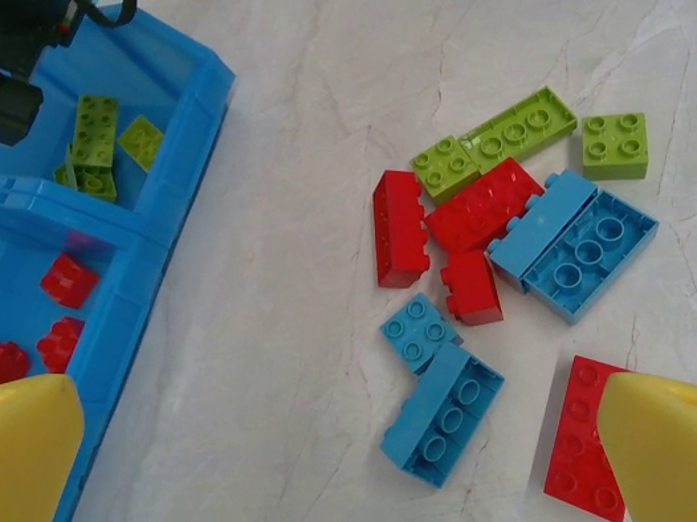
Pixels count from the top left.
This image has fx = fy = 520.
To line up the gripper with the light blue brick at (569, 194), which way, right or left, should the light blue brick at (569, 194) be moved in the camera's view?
left

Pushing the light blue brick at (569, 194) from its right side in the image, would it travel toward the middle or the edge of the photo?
the middle

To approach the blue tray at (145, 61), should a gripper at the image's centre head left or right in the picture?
left

